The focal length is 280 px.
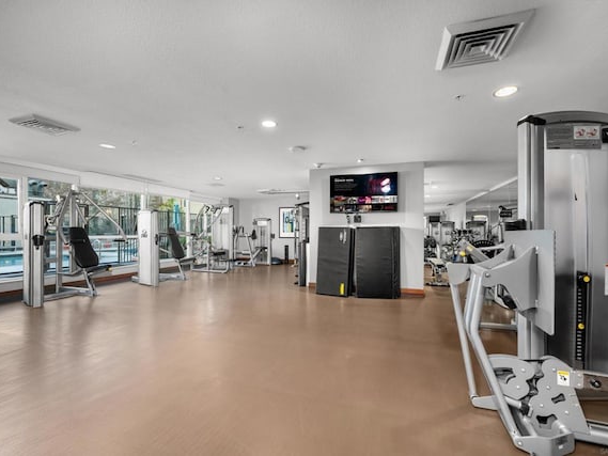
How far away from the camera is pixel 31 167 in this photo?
5.69 meters

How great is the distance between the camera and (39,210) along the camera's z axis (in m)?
4.79

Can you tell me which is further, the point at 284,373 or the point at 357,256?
the point at 357,256

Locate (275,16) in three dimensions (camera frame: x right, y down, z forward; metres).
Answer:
(-0.17, -1.27, 1.69)

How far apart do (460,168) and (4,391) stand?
23.0 ft

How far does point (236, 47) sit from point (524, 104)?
9.26 ft

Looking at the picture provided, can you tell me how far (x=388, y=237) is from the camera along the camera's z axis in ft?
17.0

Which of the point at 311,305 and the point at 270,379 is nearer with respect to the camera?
the point at 270,379

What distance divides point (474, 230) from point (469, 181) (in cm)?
150

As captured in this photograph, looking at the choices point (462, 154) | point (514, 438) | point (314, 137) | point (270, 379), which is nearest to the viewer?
point (514, 438)

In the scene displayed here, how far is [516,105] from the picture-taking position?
2815 millimetres

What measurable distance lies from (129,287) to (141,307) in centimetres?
200

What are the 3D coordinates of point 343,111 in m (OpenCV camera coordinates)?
(0.43, -1.26, 3.03)

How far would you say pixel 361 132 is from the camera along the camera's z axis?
3693 millimetres

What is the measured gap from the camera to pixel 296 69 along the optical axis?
224 cm

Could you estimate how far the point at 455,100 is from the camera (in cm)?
274

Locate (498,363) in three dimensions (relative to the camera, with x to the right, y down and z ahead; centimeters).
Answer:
(123, 85, 173)

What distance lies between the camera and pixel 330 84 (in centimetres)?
247

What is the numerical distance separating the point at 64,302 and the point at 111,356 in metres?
3.20

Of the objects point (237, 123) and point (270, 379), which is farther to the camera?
point (237, 123)

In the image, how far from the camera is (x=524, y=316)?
6.35 ft

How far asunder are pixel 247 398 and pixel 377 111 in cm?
294

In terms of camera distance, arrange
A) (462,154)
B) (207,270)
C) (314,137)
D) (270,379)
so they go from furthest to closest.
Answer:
(207,270) > (462,154) > (314,137) > (270,379)
